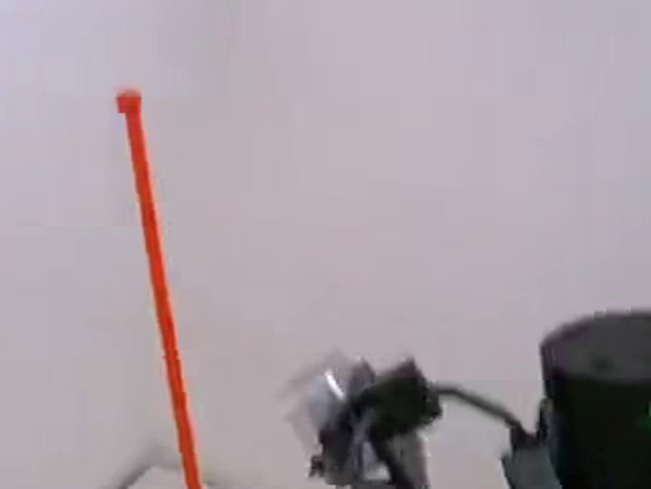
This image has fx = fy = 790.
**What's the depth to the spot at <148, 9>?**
About 29.0 in.

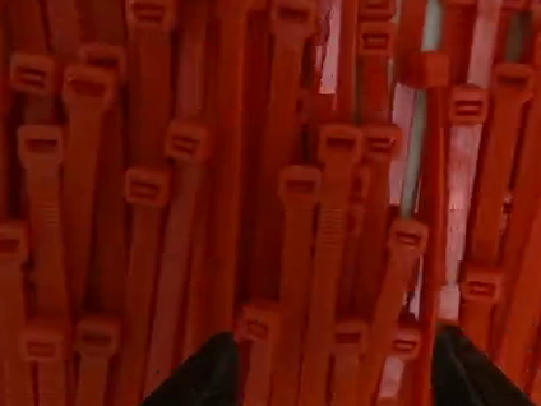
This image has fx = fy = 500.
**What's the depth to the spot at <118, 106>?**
About 4.3 in.

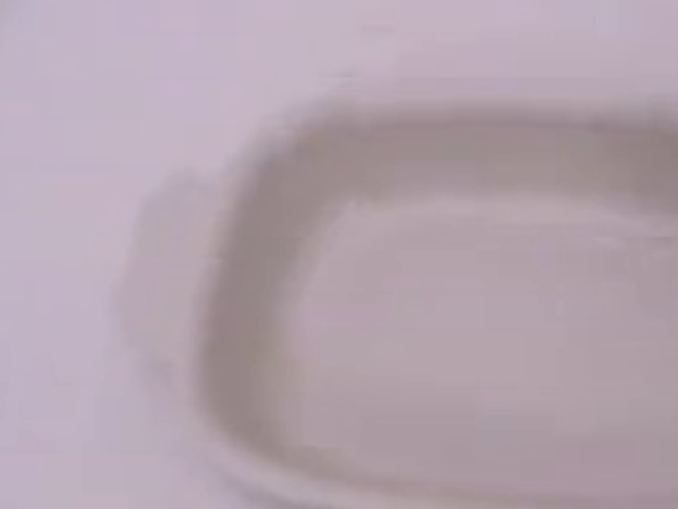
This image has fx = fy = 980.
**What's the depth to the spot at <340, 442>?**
About 12.4 in.

